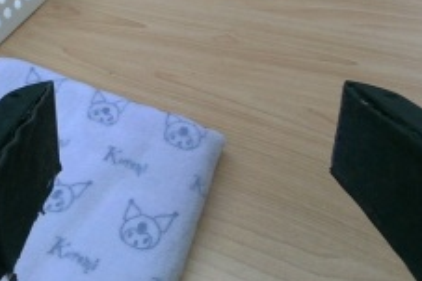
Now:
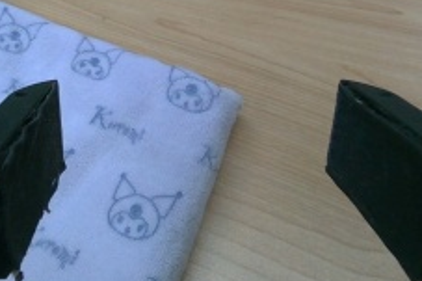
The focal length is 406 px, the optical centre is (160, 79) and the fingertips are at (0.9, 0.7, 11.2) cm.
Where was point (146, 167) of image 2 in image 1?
[149, 193]
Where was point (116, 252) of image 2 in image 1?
[127, 260]
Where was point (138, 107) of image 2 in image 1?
[142, 146]
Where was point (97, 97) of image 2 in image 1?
[109, 139]
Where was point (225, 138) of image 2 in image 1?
[212, 170]
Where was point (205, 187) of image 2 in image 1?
[196, 208]
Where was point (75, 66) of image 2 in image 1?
[90, 114]
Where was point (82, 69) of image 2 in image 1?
[96, 117]
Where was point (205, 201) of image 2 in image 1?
[196, 220]
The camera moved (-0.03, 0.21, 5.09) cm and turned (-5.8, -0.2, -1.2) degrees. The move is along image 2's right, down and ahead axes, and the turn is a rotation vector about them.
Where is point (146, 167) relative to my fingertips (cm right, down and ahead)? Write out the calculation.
Same point in image 1: (149, 193)
Lens distortion: small
With the camera's turn undone = (149, 193) rotated by (5.8, 0.2, 1.2) degrees = (149, 150)
Shift in y = 150 − 167 = -17 px
Pixels from centre = 150 − 79 = 71 px
Depth = (focal length × move down − pixels from centre × move ahead) / shift = (406 × 0.21 − 71 × 5.09) / (-17) = (85.26 − 361.39) / (-17) = -276.13 / (-17) = 16.2 cm
Right of the camera = (x − centre x) × depth / focal length = (146 − 160) × 16.2 / 406 = -0.6 cm
Down from the camera = (y − centre y) × depth / focal length = (167 − 79) × 16.2 / 406 = 3.5 cm
Offset = (right, down, depth) − fingertips = (-0.6, 3.5, 16.2) − (0.9, 0.7, 11.2) = (-1.5, 2.8, 5.0) cm
Is that point where the fingertips would close? no
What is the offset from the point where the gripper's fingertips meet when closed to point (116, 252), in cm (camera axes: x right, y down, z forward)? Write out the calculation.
Same point in image 1: (127, 260)
Lens distortion: small
With the camera's turn undone = (127, 260) rotated by (5.8, 0.2, 1.2) degrees = (126, 212)
Shift in y = 212 − 252 = -40 px
Pixels from centre = 212 − 79 = 133 px
Depth = (focal length × move down − pixels from centre × move ahead) / shift = (406 × 0.21 − 133 × 5.09) / (-40) = (85.26 − 676.97) / (-40) = -591.71 / (-40) = 14.8 cm
Right of the camera = (x − centre x) × depth / focal length = (116 − 160) × 14.8 / 406 = -1.6 cm
Down from the camera = (y − centre y) × depth / focal length = (252 − 79) × 14.8 / 406 = 6.3 cm
Offset = (right, down, depth) − fingertips = (-1.6, 6.3, 14.8) − (0.9, 0.7, 11.2) = (-2.5, 5.6, 3.6) cm
Is that point where the fingertips would close? no
